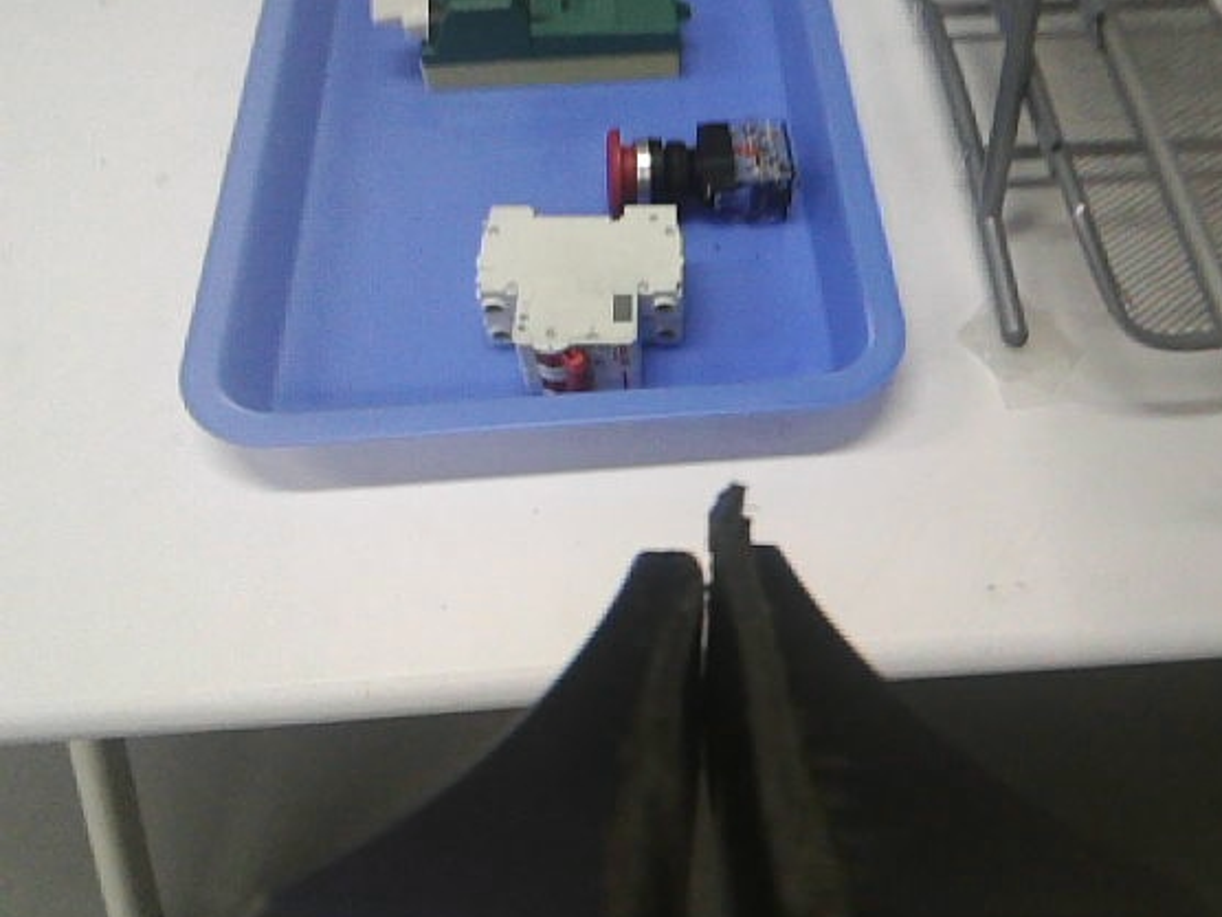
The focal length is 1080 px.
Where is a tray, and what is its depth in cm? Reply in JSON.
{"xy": [335, 324], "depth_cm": 42.9}
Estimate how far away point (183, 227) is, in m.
0.46
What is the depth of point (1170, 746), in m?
1.03
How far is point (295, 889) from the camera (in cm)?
6.1
